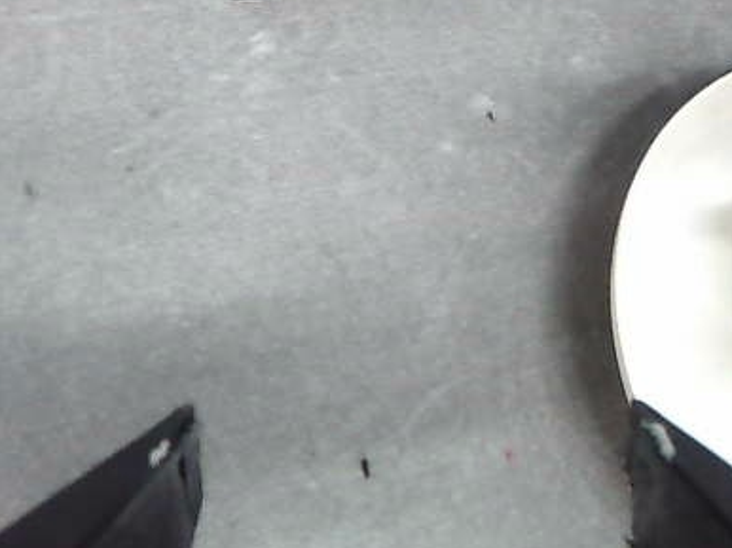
**Question:** Camera distance of the plate at <695, 247>?
**Answer:** 28.4 cm.

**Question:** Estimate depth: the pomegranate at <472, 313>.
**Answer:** Not in this picture.

